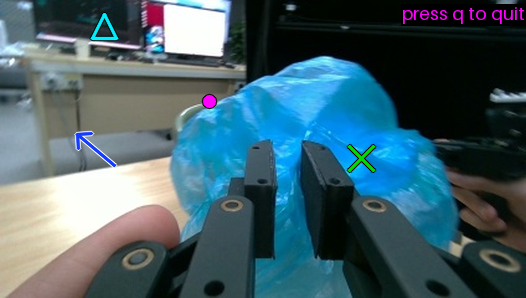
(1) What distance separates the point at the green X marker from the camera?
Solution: 15 cm
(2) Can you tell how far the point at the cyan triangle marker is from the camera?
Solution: 175 cm
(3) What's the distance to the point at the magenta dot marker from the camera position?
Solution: 199 cm
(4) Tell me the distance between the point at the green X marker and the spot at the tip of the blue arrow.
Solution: 169 cm
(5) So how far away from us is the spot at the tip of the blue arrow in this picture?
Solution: 145 cm
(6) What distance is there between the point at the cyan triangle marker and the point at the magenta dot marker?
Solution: 82 cm
